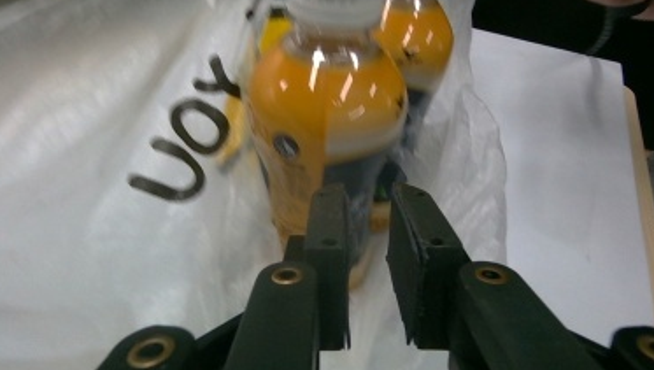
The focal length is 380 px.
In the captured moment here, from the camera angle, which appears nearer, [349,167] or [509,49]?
[349,167]

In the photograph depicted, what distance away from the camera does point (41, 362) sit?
18.2cm

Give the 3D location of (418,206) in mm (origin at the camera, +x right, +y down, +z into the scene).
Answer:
(22, 5, 91)

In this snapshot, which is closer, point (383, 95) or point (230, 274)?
point (383, 95)

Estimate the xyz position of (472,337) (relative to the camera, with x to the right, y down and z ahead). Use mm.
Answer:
(25, 26, 64)

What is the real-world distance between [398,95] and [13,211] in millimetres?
247

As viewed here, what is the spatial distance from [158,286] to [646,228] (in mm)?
331

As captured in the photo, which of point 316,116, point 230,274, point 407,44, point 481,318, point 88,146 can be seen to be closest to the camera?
point 481,318

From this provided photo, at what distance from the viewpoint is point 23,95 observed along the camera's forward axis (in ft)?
0.946

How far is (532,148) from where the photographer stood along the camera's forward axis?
325 millimetres

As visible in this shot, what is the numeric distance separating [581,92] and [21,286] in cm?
50.4

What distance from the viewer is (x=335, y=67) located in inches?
4.71

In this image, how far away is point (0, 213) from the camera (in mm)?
233

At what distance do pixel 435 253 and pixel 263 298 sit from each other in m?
0.034

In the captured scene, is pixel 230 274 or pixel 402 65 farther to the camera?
pixel 230 274

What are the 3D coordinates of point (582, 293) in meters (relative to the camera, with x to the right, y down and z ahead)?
(0.155, 0.066, 0.226)

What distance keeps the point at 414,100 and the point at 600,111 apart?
0.306 meters

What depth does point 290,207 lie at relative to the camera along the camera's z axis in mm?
155

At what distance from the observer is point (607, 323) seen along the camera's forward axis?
8.42 inches

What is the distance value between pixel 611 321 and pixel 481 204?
10.2 centimetres

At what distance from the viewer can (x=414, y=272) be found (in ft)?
0.251

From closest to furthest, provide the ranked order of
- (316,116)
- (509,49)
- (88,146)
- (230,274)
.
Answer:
(316,116), (230,274), (88,146), (509,49)

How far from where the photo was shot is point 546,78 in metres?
0.416
